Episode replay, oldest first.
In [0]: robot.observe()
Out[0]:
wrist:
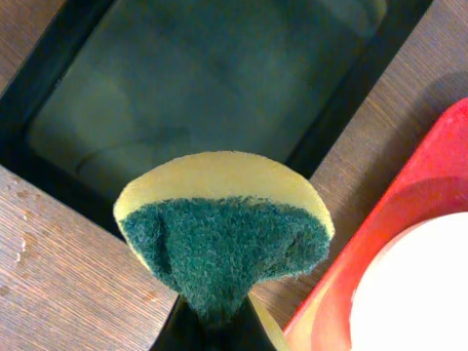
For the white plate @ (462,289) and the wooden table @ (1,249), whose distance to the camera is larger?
I'd go with the white plate.
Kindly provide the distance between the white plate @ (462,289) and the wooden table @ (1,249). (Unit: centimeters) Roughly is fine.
Straight line: 37 centimeters.
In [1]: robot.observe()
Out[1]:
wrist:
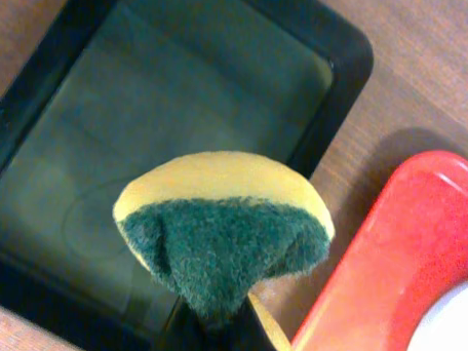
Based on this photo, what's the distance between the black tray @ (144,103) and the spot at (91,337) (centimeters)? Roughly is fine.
It's about 17 centimeters.
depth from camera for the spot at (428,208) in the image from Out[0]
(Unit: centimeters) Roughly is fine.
The spot at (428,208) in the image from Out[0] sits about 29 centimeters away.
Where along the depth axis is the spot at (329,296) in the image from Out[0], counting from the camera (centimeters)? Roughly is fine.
About 28 centimeters.
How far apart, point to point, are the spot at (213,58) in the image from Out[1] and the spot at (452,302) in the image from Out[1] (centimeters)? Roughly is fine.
The distance is about 28 centimeters.
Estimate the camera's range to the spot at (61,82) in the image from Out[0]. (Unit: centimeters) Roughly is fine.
Roughly 23 centimeters from the viewpoint.
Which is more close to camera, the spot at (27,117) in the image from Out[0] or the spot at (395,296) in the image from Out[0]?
Should be the spot at (27,117) in the image from Out[0].
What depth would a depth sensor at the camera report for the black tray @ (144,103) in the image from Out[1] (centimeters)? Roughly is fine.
It's 24 centimeters away.
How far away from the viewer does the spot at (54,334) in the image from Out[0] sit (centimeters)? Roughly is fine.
Around 25 centimeters.
